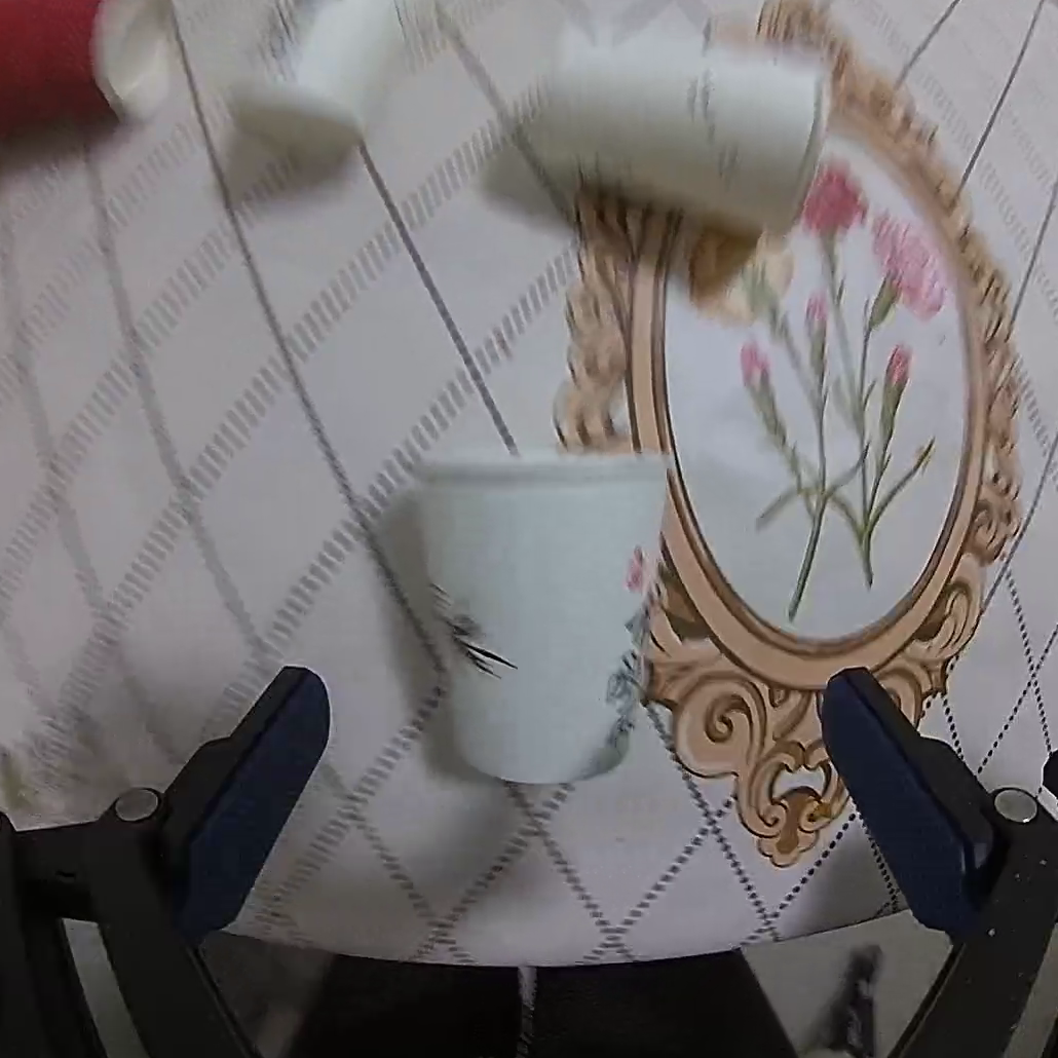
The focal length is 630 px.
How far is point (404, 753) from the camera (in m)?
0.20
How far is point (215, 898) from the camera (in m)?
0.06
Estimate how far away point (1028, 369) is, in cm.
24.4
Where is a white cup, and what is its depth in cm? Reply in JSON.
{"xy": [541, 548], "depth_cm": 14.8}
